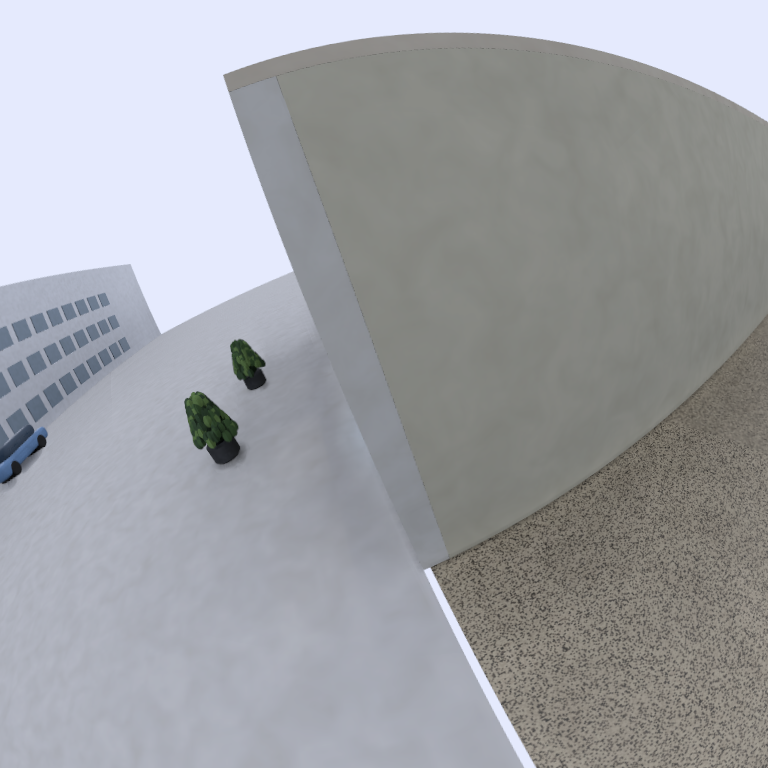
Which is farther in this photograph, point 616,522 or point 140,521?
point 140,521

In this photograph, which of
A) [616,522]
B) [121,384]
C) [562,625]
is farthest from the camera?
[121,384]

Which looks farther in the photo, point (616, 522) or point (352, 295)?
point (616, 522)

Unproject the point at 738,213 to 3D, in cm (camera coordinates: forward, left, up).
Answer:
(194.4, -374.5, 180.1)

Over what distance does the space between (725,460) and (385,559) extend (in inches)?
112.70

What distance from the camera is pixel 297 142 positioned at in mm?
1100

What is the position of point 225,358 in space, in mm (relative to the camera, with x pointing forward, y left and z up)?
(10167, 5004, 805)

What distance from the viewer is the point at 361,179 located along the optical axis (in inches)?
48.09

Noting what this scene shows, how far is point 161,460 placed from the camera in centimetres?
510.2

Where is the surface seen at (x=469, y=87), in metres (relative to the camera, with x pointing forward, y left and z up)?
(1.147, -0.391, 1.357)

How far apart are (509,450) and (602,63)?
258.3cm

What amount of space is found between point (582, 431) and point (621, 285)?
1.008m

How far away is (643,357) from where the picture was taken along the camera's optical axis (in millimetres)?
2048

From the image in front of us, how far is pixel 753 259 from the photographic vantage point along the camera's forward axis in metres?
2.275

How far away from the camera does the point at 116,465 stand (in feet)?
18.388

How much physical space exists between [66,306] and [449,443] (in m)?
35.467

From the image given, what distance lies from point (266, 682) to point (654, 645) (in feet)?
7.751

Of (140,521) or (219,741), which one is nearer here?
(219,741)

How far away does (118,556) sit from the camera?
3.062m

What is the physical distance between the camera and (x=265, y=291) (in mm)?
28946

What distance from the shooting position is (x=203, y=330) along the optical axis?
20475 millimetres

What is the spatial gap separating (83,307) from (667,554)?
127.931 feet

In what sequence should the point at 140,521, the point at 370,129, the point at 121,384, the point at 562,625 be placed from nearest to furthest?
1. the point at 370,129
2. the point at 562,625
3. the point at 140,521
4. the point at 121,384
